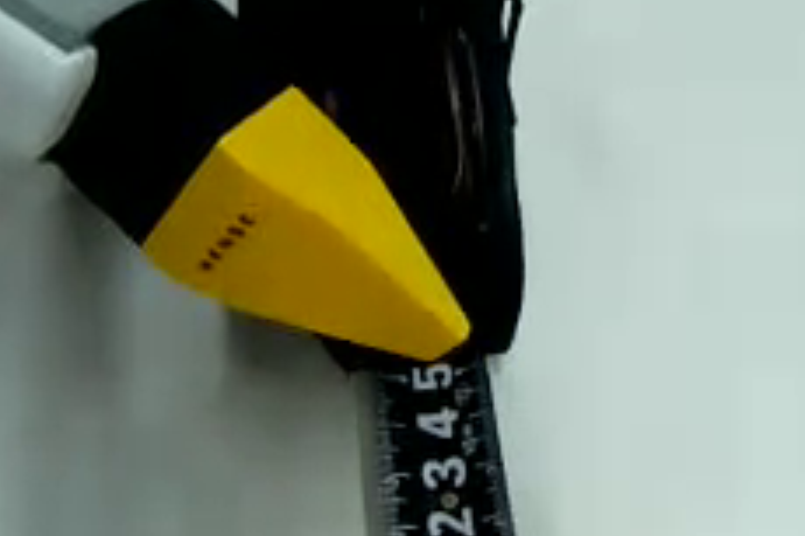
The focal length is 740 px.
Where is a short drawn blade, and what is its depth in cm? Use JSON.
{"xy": [435, 485], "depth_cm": 13.4}
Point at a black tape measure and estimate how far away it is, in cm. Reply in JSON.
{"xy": [407, 57], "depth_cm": 11.8}
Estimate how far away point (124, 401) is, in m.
0.161
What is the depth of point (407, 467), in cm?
13.7
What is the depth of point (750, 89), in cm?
20.1
